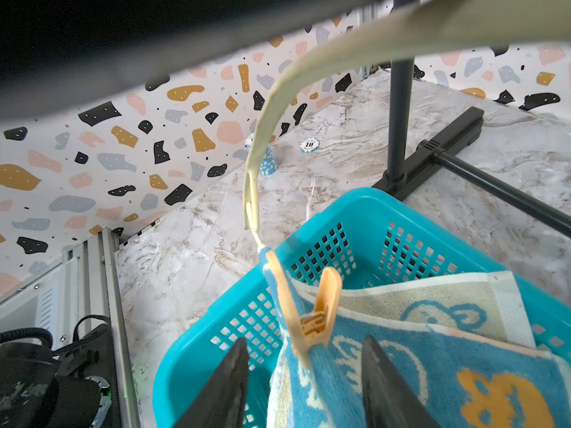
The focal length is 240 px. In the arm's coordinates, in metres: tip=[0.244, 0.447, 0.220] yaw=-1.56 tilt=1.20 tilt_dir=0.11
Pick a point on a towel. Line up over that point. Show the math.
Towel: at (480, 381)
Going straight down, the gripper lands at: (319, 365)
Error right in the picture: about 0.092 m
Error up in the picture: about 0.003 m
Picture right, in the arm's axes = (cos(yaw), sin(yaw)) = (cos(-1.56), sin(-1.56)) = (0.011, -1.000)
Picture up, in the arm's axes = (-sin(yaw), cos(yaw)) = (1.000, 0.011)
Move = error right * picture right + error up * picture up = 0.092 * (0.011, -1.000) + 0.003 * (1.000, 0.011) = (0.004, -0.092) m
New position = tip + move = (0.244, 0.447) + (0.004, -0.092) = (0.248, 0.355) m
Length of the move = sqrt(0.004^2 + (-0.092)^2) = 0.092 m
Lined up already (within 0.02 m)? 0.092 >= 0.02, so no
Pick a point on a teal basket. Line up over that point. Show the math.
Teal basket: at (368, 237)
Going straight down, the gripper lands at: (319, 365)
Error right in the picture: about 0.042 m
Error up in the picture: about 0.140 m
Picture right, in the arm's axes = (cos(yaw), sin(yaw)) = (cos(-1.56), sin(-1.56)) = (0.011, -1.000)
Picture up, in the arm's axes = (-sin(yaw), cos(yaw)) = (1.000, 0.011)
Move = error right * picture right + error up * picture up = 0.042 * (0.011, -1.000) + 0.140 * (1.000, 0.011) = (0.140, -0.040) m
New position = tip + move = (0.244, 0.447) + (0.140, -0.040) = (0.384, 0.407) m
Length of the move = sqrt(0.140^2 + (-0.040)^2) = 0.146 m
Lined up already (within 0.02 m)? 0.146 >= 0.02, so no
